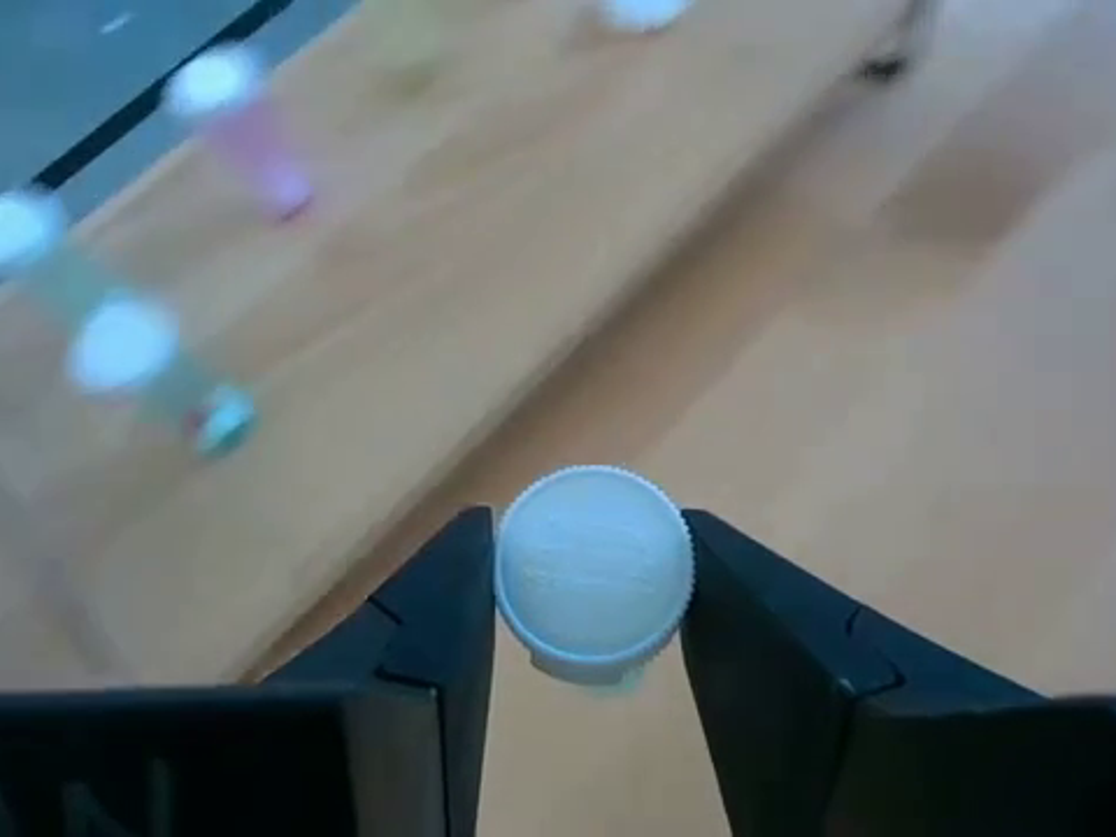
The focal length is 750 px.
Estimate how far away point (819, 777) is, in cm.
6.5
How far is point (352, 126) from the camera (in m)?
0.32
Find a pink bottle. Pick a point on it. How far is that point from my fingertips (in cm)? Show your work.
Where the fingertips would meet: pixel (590, 557), depth ≈ 11.0 cm
Pink bottle: pixel (217, 101), depth ≈ 24.9 cm
Forward = object depth - fingertip depth = 24.9 - 11.0 = 13.9 cm
Right of the fingertips ≈ -11.1 cm
Down from the fingertips ≈ -12.7 cm
Straight-line distance = sqrt(forward^2 + right^2 + down^2) = sqrt(13.9^2 + (-11.1)^2 + (-12.7)^2) = 21.9 cm
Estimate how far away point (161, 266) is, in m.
0.30
